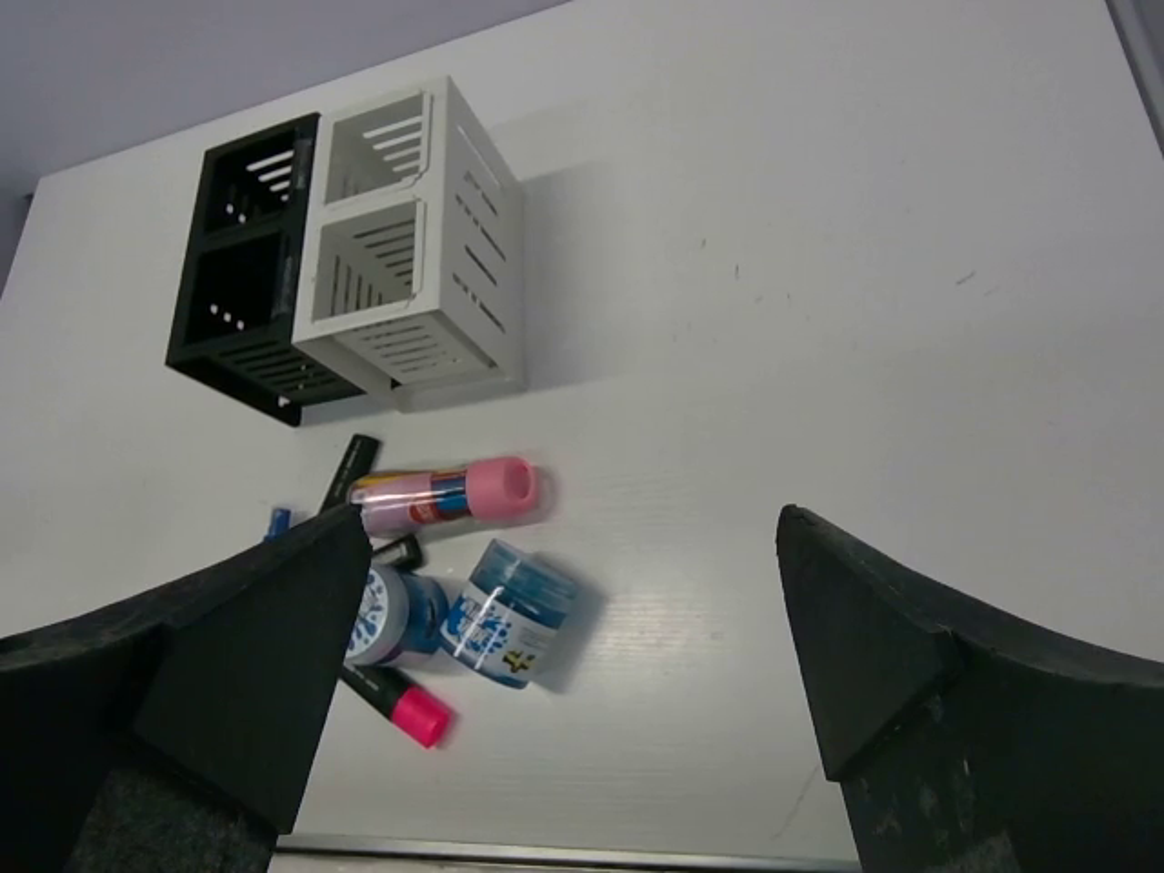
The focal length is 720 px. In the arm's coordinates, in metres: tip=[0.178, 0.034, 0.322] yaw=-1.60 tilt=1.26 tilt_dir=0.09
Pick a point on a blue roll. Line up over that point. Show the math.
Blue roll: pixel (511, 613)
Spot straight below the gripper: (771, 641)
Error right in the picture ≈ -0.139 m
Error up in the picture ≈ 0.014 m
Picture right, in the arm's axes = (cos(yaw), sin(yaw)) = (cos(-1.60), sin(-1.60)) = (-0.029, -1.000)
Picture up, in the arm's axes = (-sin(yaw), cos(yaw)) = (1.000, -0.029)
Move = error right * picture right + error up * picture up = -0.139 * (-0.029, -1.000) + 0.014 * (1.000, -0.029) = (0.018, 0.139) m
Target = tip + move = (0.178, 0.034) + (0.018, 0.139) = (0.196, 0.173) m
Distance to move = sqrt(0.018^2 + 0.139^2) = 0.140 m
Lined up to begin with (within 0.02 m)? 0.140 >= 0.02, so no
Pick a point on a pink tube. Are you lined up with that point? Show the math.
Pink tube: pixel (442, 490)
Spot straight below the gripper: (771, 641)
Error right in the picture ≈ -0.205 m
Error up in the picture ≈ 0.100 m
Picture right, in the arm's axes = (cos(yaw), sin(yaw)) = (cos(-1.60), sin(-1.60)) = (-0.029, -1.000)
Picture up, in the arm's axes = (-sin(yaw), cos(yaw)) = (1.000, -0.029)
Move = error right * picture right + error up * picture up = -0.205 * (-0.029, -1.000) + 0.100 * (1.000, -0.029) = (0.106, 0.202) m
Target = tip + move = (0.178, 0.034) + (0.106, 0.202) = (0.284, 0.236) m
Distance to move = sqrt(0.106^2 + 0.202^2) = 0.228 m
Lined up (within 0.02 m)? 0.228 >= 0.02, so no
